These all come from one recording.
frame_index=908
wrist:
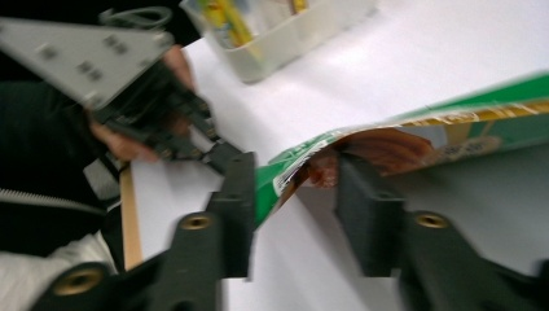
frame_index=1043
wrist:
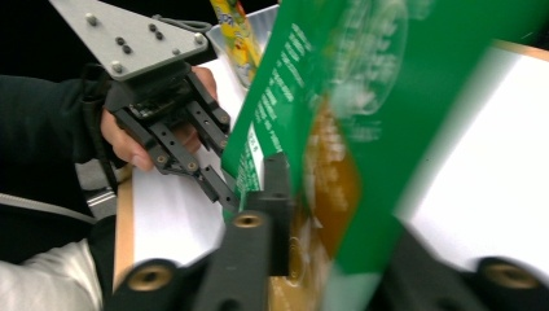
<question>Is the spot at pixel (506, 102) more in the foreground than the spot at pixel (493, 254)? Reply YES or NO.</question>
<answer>NO.</answer>
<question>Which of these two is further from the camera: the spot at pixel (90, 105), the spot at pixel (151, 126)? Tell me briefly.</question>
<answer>The more distant is the spot at pixel (90, 105).</answer>
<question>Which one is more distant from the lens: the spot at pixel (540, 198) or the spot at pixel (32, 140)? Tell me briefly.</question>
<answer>The spot at pixel (32, 140) is deeper.</answer>
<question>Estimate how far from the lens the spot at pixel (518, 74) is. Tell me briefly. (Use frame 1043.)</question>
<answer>Somewhere near 33.2 cm.</answer>
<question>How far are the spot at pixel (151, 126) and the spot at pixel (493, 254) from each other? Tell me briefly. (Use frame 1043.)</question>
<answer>25.9 cm or so.</answer>
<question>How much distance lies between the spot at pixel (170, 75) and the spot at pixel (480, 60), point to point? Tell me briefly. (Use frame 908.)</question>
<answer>Roughly 26.6 cm in a straight line.</answer>
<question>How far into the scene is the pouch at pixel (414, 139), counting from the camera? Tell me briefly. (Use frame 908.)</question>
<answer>Looks like 10.2 cm.</answer>
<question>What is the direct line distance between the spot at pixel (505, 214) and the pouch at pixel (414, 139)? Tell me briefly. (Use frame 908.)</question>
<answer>Best guess: 10.4 cm.</answer>
